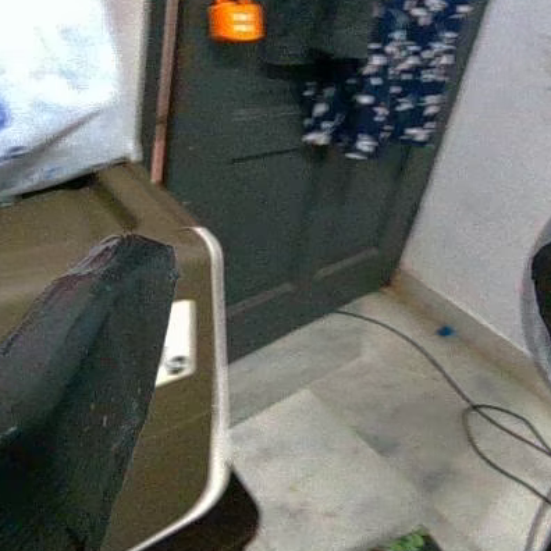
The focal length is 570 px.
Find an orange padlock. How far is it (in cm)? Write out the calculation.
Position in the image: (235, 21)
Edge pixels: (209, 10), (262, 10)
Size in the image = 262 - 209 = 53 px
True size ≈ 7.2 cm
Distance from the camera = focal length × true size / size in the image = 570 × 7.2 / 53 = 77.4 cm
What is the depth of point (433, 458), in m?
1.07
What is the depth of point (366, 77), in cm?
89.2
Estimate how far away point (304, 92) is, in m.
0.96
